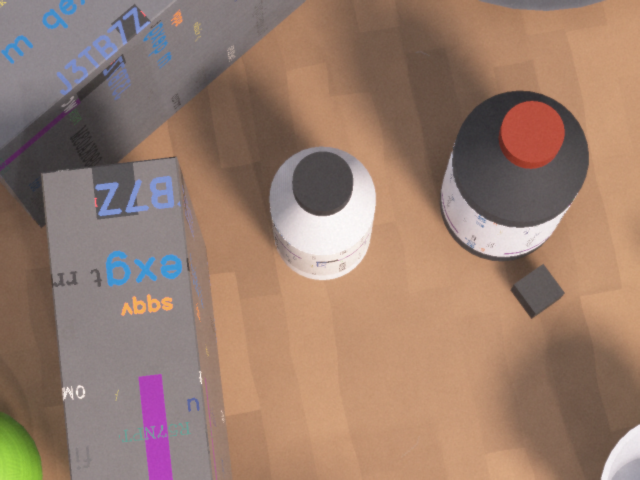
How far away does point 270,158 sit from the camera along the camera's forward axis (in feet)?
3.35

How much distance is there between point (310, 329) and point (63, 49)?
0.756 feet

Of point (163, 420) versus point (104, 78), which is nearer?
point (163, 420)

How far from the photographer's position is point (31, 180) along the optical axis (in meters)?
0.93

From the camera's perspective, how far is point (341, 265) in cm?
97.5

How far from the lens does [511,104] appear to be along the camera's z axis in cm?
89.7

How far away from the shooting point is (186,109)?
1027 millimetres

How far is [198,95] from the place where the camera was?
1029 mm

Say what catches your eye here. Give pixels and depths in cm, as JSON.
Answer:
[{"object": "bottle", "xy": [512, 174], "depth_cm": 88.2}]

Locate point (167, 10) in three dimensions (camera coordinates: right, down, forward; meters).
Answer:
(-0.073, -0.110, 0.869)

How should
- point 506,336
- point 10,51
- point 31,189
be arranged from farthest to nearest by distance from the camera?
point 506,336 > point 31,189 > point 10,51

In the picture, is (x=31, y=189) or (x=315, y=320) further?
(x=315, y=320)

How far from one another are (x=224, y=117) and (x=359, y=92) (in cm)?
7.8

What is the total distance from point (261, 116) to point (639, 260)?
0.23 meters

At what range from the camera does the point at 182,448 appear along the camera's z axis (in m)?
0.78

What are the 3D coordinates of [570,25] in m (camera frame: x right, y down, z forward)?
(0.143, -0.122, 1.037)

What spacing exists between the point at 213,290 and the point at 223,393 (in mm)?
58

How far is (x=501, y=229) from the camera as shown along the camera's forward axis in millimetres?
927
